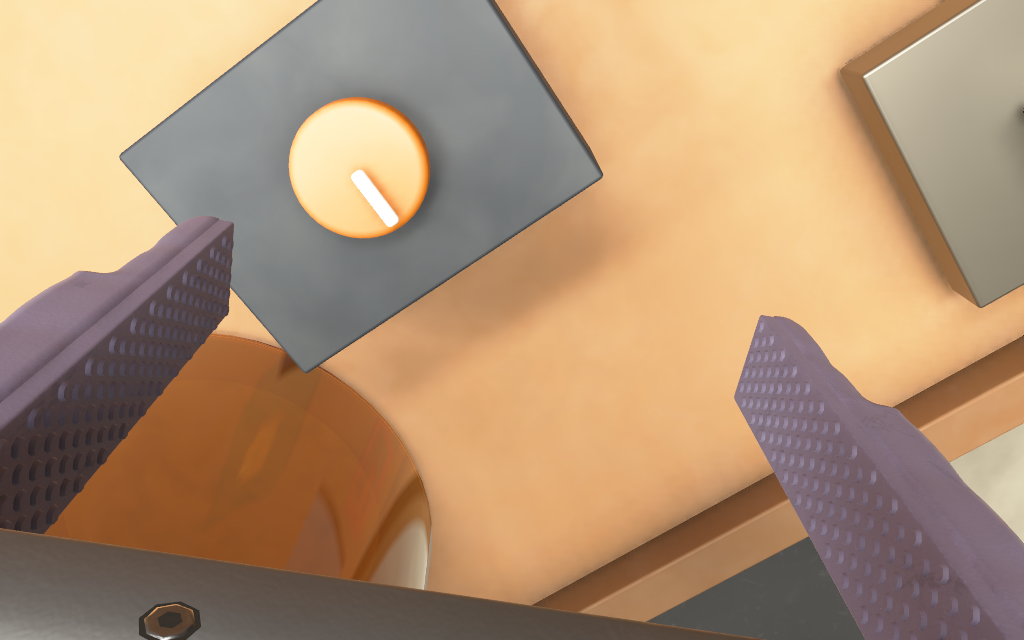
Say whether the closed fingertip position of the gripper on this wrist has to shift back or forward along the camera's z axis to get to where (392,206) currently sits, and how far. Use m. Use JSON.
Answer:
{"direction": "forward", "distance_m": 0.130}

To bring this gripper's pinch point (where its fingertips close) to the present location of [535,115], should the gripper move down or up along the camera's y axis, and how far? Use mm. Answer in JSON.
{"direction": "up", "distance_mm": 80}

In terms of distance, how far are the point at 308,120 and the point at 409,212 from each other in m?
0.053

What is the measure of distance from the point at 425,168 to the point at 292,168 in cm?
5.3

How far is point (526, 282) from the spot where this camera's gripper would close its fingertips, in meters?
0.251

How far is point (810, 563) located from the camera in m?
1.214

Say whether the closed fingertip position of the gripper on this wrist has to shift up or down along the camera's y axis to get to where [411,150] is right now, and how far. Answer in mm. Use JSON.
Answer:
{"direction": "up", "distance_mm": 65}

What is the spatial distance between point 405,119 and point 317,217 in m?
0.053

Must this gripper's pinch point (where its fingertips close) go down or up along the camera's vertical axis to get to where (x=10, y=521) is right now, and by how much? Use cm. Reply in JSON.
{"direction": "down", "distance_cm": 2.9}

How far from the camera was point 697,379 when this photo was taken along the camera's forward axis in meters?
0.481

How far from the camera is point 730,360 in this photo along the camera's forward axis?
476mm

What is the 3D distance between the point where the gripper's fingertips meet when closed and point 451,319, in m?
0.259

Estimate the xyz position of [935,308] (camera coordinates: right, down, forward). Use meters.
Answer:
(0.235, -0.006, 0.465)

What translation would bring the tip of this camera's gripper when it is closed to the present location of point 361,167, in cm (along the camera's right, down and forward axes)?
(-5.5, -5.9, 12.4)

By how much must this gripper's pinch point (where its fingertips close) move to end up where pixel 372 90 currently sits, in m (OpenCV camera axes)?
(-0.051, -0.089, 0.124)

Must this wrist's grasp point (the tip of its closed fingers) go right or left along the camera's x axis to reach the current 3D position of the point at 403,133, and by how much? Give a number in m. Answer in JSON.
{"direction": "left", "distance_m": 0.038}

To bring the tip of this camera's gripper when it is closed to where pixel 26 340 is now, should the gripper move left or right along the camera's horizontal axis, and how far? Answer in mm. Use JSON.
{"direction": "left", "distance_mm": 69}

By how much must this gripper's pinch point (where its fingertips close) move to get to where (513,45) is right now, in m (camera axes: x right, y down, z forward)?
(0.005, -0.105, 0.118)

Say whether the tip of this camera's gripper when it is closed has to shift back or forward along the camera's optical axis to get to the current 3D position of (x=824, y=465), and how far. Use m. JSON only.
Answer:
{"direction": "back", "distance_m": 0.047}

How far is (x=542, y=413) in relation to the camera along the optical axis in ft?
1.602
